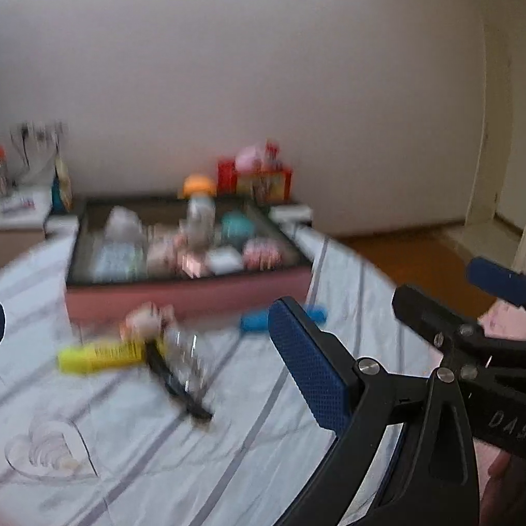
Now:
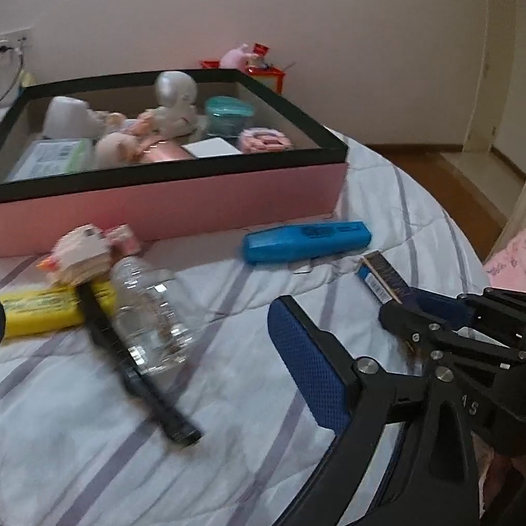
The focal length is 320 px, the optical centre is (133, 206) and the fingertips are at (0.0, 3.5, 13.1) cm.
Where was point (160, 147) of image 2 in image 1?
[189, 256]
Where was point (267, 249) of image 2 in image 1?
[254, 325]
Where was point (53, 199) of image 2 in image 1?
[126, 291]
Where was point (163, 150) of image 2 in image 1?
[191, 258]
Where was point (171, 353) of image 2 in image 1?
[196, 377]
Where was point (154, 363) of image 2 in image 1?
[187, 380]
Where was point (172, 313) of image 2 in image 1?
[197, 357]
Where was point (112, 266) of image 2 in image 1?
[161, 330]
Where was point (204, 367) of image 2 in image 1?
[213, 387]
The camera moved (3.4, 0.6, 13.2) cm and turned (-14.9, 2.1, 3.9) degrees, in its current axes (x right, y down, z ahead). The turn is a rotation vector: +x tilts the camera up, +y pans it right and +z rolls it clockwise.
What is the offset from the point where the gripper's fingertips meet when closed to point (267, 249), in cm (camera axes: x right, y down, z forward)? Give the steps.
Match in image 1: (254, 325)
Lens distortion: too large to triangulate
Depth: about 18.6 cm
Right of the camera: about 8.4 cm
Down from the camera: about 2.7 cm
From the fingertips = (right, down, depth) - fingertips = (8.4, 2.7, 18.6) - (0.0, 3.5, 13.1) = (8.4, -0.8, 5.5) cm
Between the fingers? no
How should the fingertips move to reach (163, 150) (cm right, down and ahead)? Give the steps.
Match in image 1: (191, 258)
Lens distortion: too large to triangulate
Depth: about 22.2 cm
Right of the camera = (x - centre x) * depth / focal length = (163 - 133) * 22.2 / 320 = 2.1 cm
Down from the camera = (y - centre y) * depth / focal length = (150 - 206) * 22.2 / 320 = -3.9 cm
From the fingertips = (right, down, depth) - fingertips = (2.1, -3.9, 22.2) - (0.0, 3.5, 13.1) = (2.1, -7.4, 9.1) cm
Between the fingers? no
